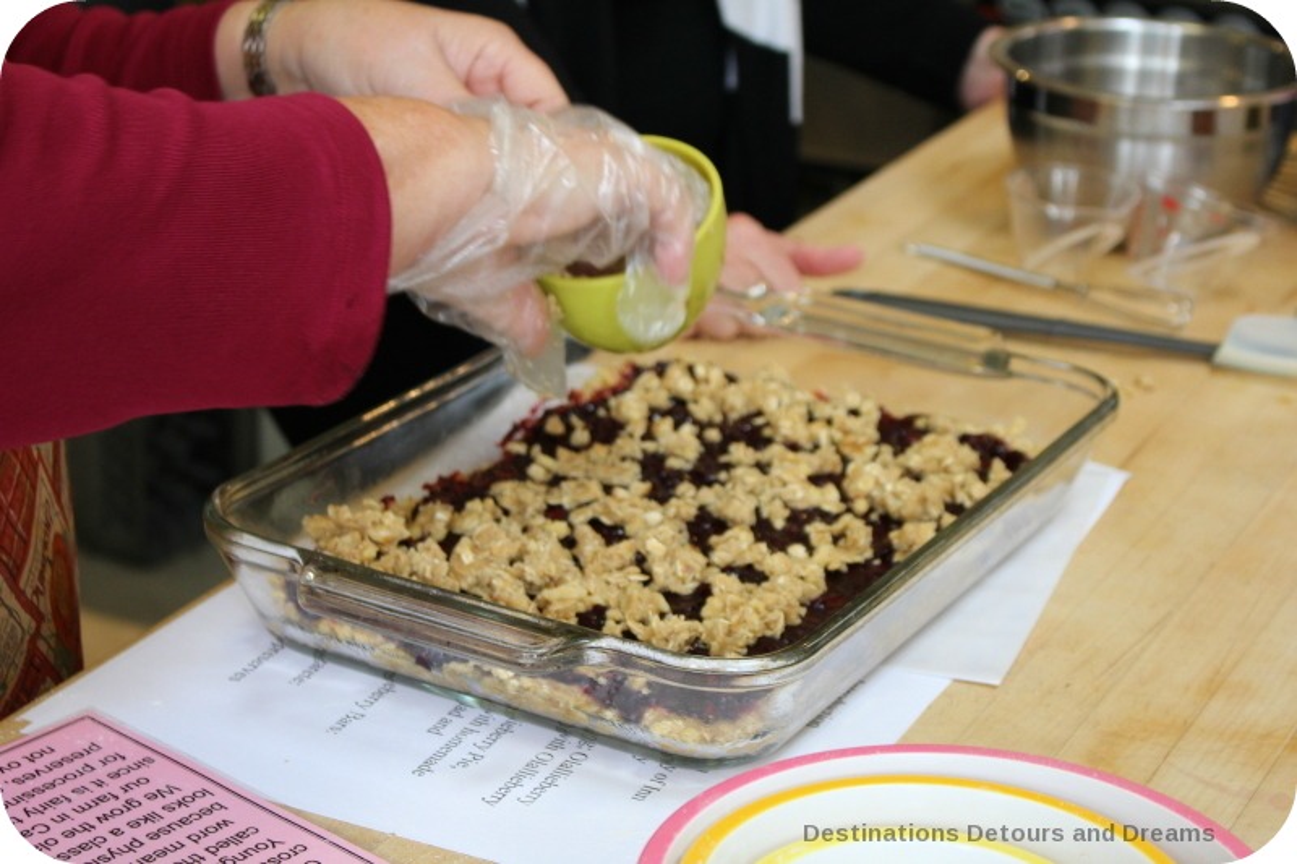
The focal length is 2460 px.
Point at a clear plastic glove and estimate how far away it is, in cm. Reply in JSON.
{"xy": [555, 229], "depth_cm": 100.3}
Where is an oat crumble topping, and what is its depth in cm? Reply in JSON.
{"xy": [684, 506], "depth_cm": 107.1}
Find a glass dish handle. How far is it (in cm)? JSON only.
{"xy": [876, 331], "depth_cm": 124.4}
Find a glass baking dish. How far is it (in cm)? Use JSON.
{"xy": [600, 660], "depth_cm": 91.2}
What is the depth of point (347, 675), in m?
1.002
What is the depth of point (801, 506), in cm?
107.6
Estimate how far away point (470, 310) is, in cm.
102.9
